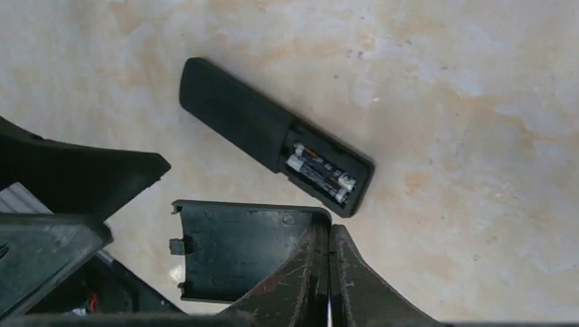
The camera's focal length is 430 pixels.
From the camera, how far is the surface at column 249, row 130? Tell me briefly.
Close to 27.1 centimeters.
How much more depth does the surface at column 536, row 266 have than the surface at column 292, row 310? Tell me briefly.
Around 11.5 centimeters deeper.
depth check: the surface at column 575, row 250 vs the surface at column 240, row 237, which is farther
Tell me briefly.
the surface at column 575, row 250
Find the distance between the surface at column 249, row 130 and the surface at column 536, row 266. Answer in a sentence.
It comes to 17.8 centimeters.
